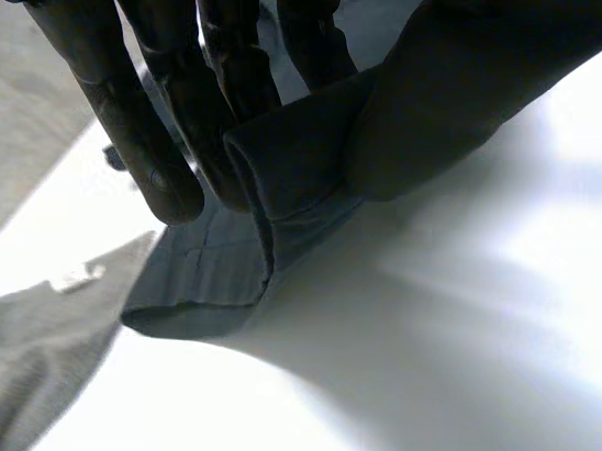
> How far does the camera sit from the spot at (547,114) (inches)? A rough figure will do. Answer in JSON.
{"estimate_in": 9}
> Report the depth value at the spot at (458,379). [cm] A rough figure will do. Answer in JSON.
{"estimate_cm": 17}
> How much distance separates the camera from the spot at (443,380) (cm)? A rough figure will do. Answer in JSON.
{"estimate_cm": 17}
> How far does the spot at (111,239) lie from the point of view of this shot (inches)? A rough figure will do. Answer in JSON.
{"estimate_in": 16}
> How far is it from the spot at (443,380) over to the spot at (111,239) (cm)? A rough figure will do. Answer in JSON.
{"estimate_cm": 33}
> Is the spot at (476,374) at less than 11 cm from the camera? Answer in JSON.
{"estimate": false}
